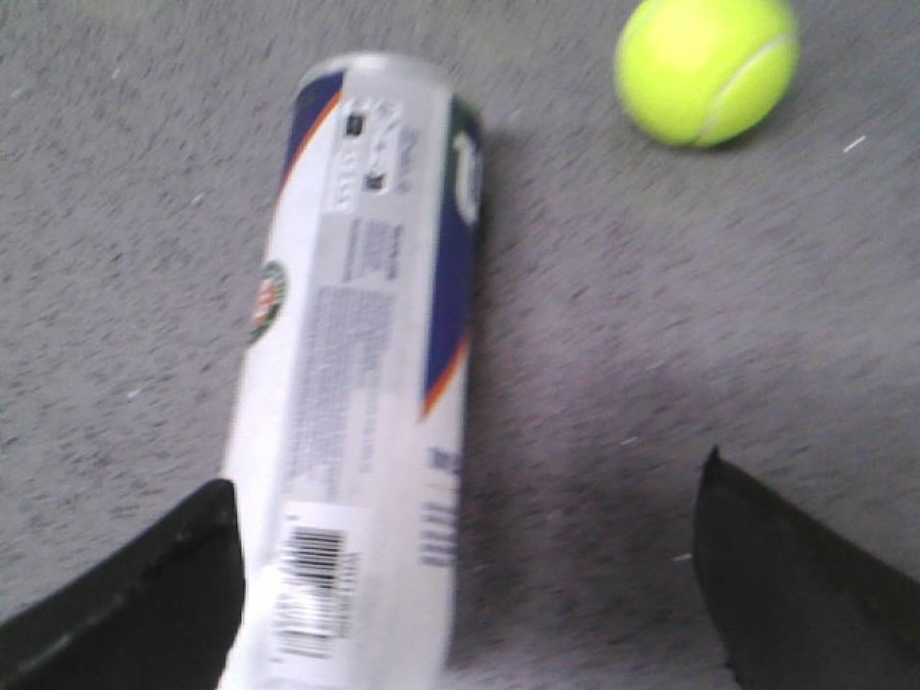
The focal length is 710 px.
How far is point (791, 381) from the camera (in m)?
0.268
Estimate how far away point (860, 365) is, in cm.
26.8
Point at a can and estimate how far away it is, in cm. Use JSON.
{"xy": [342, 463], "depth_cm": 20.2}
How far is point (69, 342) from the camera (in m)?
0.304
